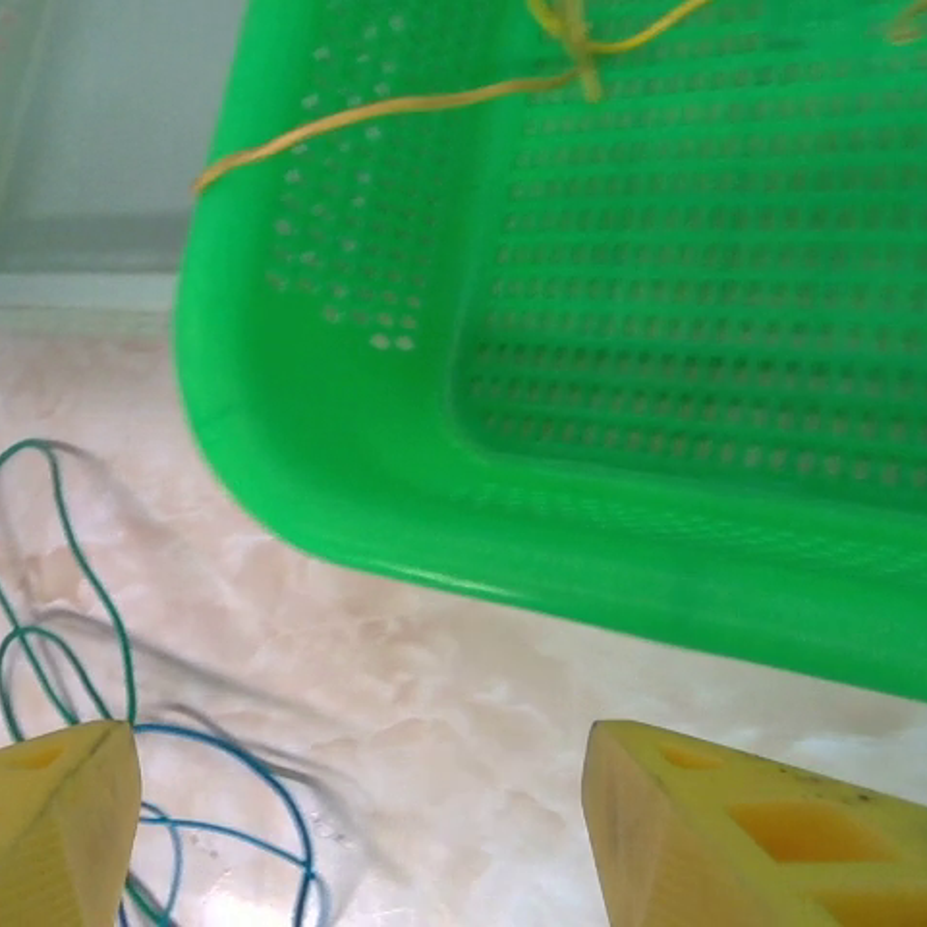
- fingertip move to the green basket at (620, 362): right by 82 millimetres, up by 1 millimetre and forward by 158 millimetres
